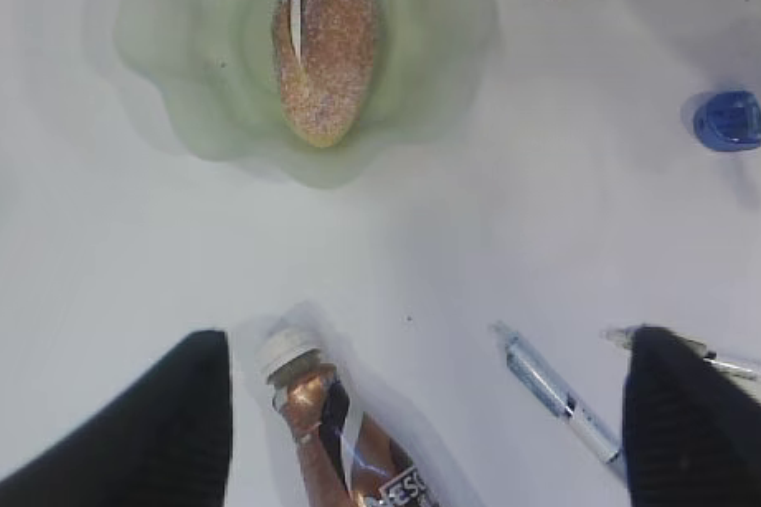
(1) Determine if the end effector, advanced 38 cm along its pointing direction, would still be short of the coffee bottle near column 372, row 499. (yes/no)
Solution: No
(2) what correction lines the end effector up with the coffee bottle near column 372, row 499? horizontal and vertical
A rough figure will do.
Solution: Left 2 cm, then down 22 cm
